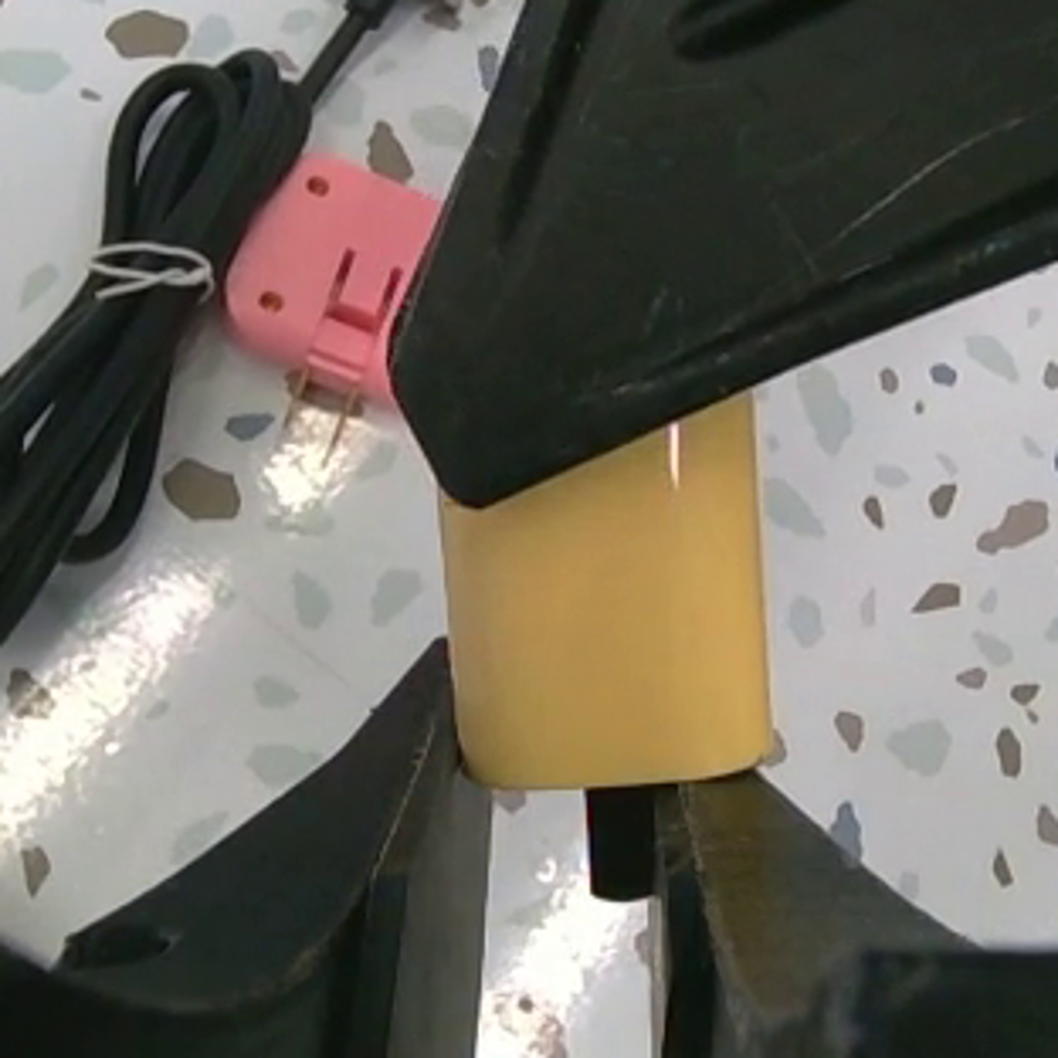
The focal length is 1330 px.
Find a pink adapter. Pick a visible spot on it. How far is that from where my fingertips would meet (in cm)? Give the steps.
Where the fingertips would meet: pixel (569, 674), depth ≈ 14.8 cm
Pink adapter: pixel (323, 266), depth ≈ 33.3 cm
Forward = object depth − fingertip depth = 33.3 − 14.8 = 18.5 cm
Right of the fingertips ≈ -7.2 cm
Down from the fingertips ≈ -7.2 cm
Total distance = √(forward² + right² + down²) = √(18.5² + (-7.2)² + (-7.2)²) = 21.1 cm
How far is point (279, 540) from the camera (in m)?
0.321
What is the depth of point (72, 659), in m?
0.295
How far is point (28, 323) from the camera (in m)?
0.318
